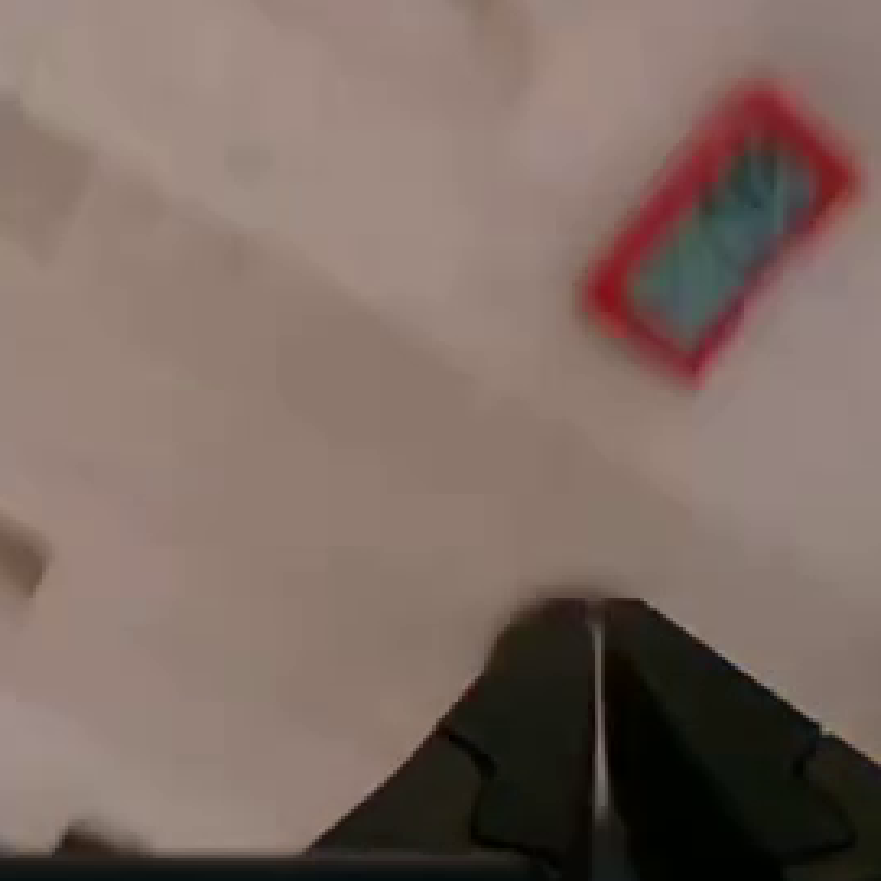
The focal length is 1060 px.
Query: Need to know how long the red-framed block seen at column 723, row 232 is before moving on. Use mm. Digits only.
Result: 65
Query: Is the red-framed block seen at column 723, row 232 small enough across to fit a 74 millimetres opening? True or false?
Result: true
